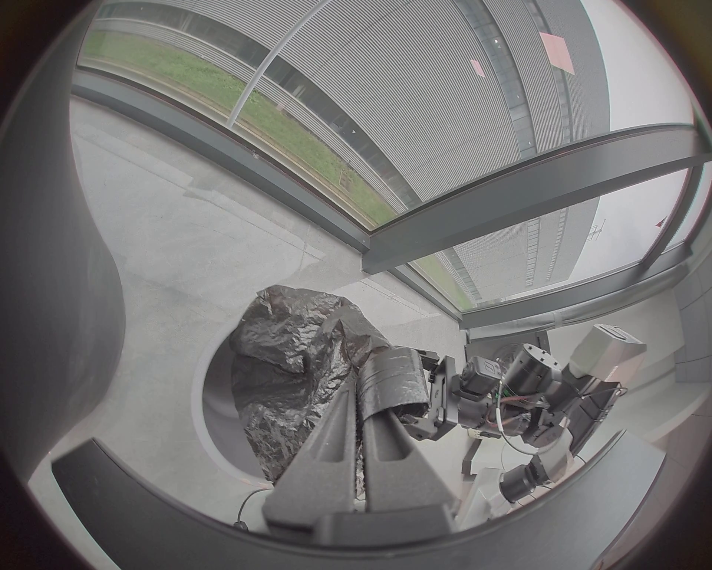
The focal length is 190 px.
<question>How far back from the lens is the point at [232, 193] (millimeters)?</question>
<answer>398</answer>
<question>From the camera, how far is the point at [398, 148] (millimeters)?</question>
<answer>448</answer>
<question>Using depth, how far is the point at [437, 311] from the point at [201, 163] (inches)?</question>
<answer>56</answer>
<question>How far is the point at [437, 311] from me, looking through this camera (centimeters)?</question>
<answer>127</answer>
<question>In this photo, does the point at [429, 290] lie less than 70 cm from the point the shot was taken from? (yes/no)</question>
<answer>No</answer>
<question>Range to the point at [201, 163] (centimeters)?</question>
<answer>34</answer>
